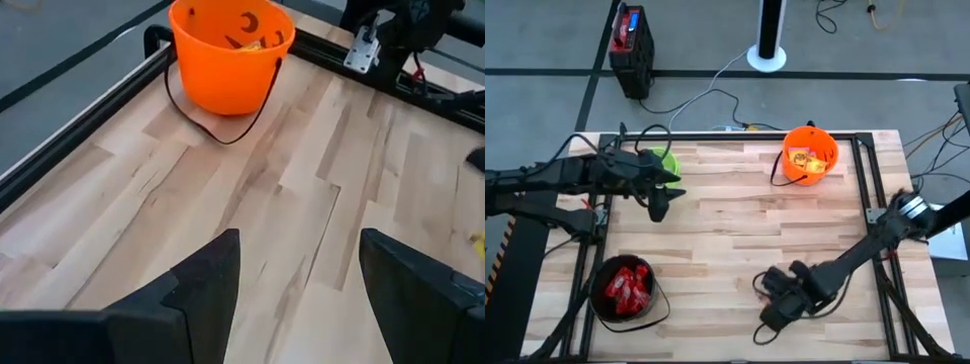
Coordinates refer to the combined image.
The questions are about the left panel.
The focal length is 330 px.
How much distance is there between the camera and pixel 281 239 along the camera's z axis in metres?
0.43

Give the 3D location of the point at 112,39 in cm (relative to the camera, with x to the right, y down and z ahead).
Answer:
(-78.1, -86.1, 205.9)

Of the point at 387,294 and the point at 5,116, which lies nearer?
the point at 387,294

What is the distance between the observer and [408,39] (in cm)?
55.3

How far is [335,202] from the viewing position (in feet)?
1.54

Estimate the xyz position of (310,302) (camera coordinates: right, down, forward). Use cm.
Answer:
(8.1, 14.3, 38.1)

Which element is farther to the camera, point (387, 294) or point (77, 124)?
point (77, 124)

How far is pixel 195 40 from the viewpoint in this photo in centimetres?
42.9

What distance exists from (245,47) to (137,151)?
0.26 m

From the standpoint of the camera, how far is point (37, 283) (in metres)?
0.37

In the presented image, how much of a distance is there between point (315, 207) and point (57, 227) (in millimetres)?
327

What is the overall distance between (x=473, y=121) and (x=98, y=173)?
2.205 feet

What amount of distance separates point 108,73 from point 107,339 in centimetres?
207.1

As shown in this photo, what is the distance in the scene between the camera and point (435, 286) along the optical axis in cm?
6.3

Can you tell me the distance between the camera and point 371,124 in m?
0.58

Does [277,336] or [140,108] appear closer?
[277,336]

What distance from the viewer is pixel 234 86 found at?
0.48 metres

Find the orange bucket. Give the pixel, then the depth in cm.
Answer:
(234, 61), 43.9 cm
